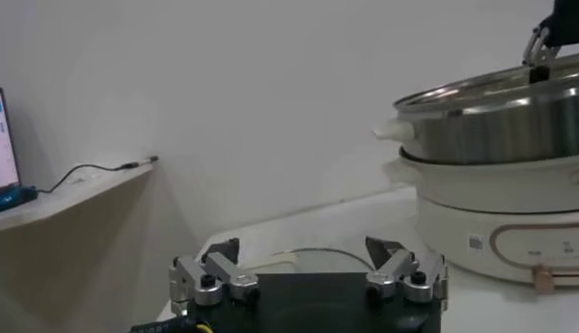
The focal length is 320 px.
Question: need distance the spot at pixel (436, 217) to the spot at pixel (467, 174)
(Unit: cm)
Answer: About 8.7 centimetres.

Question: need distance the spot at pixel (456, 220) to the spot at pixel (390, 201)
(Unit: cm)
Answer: About 31.7 centimetres.

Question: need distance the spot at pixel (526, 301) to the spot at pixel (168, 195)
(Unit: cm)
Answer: About 70.9 centimetres.

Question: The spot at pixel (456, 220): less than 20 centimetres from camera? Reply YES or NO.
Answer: NO.

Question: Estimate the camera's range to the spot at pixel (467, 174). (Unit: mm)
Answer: About 346 millimetres.

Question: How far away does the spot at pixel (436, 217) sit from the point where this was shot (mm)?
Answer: About 411 millimetres.

